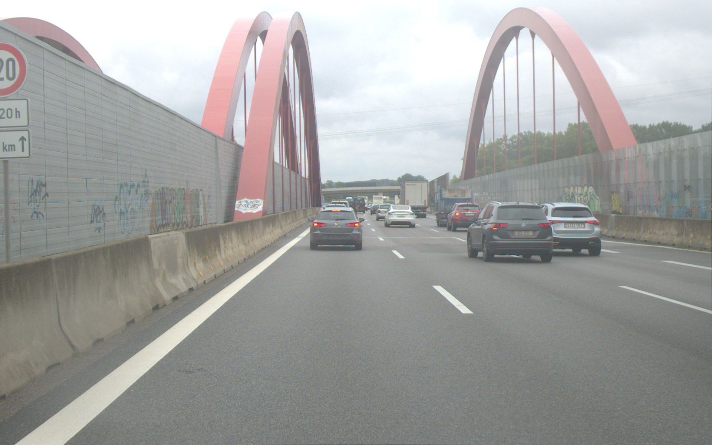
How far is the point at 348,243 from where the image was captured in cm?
4004

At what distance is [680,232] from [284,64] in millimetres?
35144

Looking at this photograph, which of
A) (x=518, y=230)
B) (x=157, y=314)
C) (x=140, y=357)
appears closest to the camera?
(x=140, y=357)

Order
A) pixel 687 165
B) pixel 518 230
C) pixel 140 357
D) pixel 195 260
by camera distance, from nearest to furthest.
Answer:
1. pixel 140 357
2. pixel 195 260
3. pixel 518 230
4. pixel 687 165

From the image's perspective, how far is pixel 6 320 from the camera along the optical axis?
401 inches

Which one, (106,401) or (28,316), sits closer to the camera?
(106,401)

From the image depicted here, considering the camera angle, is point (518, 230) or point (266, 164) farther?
point (266, 164)

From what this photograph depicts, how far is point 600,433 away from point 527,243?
948 inches

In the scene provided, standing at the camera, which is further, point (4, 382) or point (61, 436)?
point (4, 382)

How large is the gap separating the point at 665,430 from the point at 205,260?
50.5 feet

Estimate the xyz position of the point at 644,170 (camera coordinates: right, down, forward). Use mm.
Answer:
(13708, -2244, 59959)

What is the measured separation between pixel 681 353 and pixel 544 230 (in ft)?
63.2

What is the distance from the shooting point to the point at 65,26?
17.4 m

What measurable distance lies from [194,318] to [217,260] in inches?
348

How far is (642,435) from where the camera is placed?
8.53 m

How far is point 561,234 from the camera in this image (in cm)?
3259

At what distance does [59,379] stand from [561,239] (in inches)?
907

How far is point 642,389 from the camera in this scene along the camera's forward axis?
34.7ft

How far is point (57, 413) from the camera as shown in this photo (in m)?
9.18

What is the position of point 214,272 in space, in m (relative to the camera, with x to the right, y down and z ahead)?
(-2.60, 1.02, 23.76)

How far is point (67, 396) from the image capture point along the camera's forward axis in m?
9.94

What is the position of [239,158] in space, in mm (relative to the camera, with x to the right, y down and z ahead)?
(-5681, -2929, 63300)

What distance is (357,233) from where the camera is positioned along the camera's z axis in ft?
132
